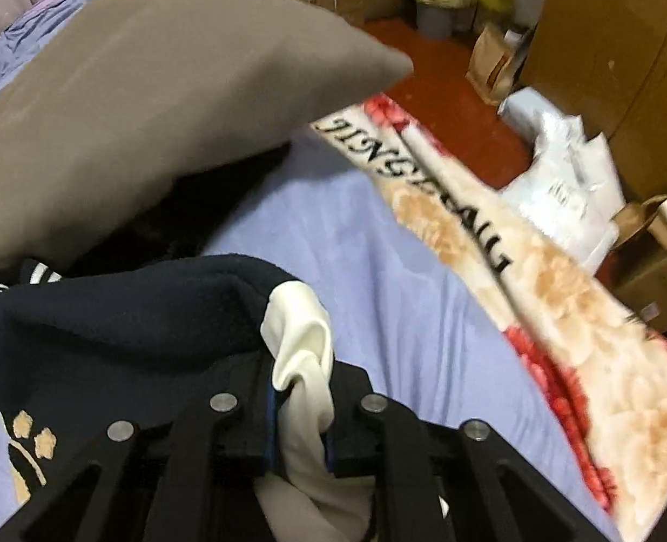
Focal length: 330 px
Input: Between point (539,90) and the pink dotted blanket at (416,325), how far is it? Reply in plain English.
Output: I don't see the pink dotted blanket anywhere in the frame.
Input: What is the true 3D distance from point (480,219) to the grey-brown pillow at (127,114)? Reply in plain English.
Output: Somewhere around 11.9 inches.
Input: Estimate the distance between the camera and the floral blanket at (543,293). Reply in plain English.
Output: Roughly 10.1 inches from the viewpoint.
